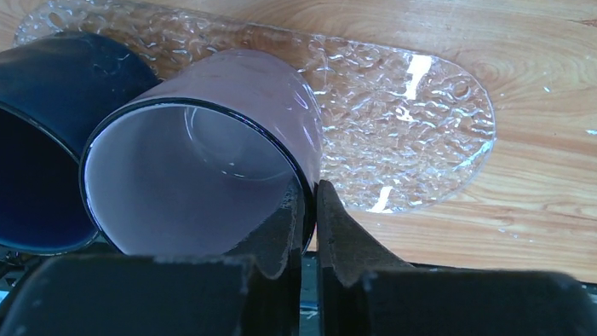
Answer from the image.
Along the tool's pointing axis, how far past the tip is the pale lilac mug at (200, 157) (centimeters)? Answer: About 4.1 centimeters.
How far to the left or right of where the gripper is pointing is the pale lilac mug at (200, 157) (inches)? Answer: Roughly 2.4 inches to the left for the pale lilac mug at (200, 157).
